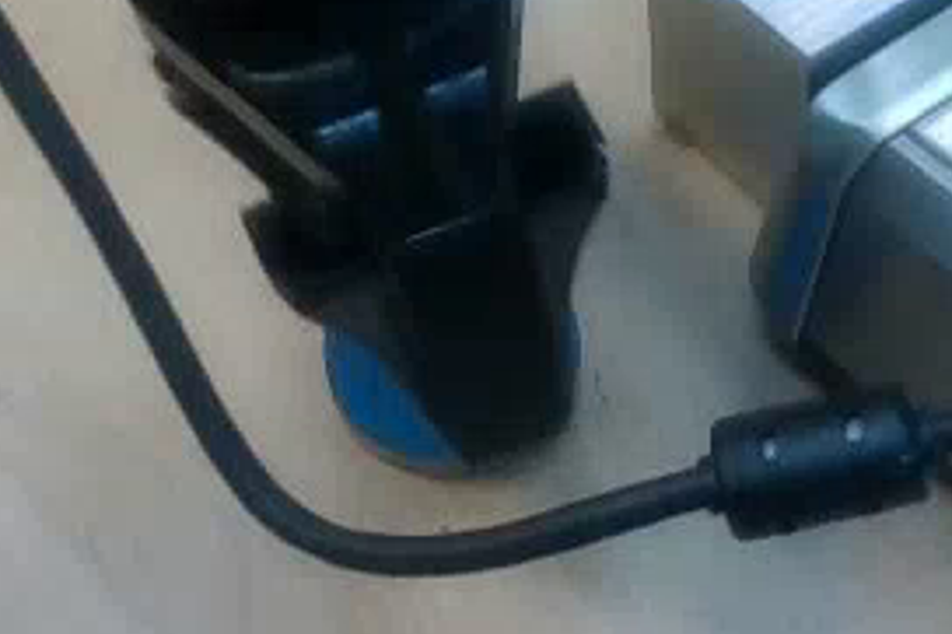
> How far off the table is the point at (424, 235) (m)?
about 0.105 m
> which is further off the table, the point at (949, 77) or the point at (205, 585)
the point at (949, 77)
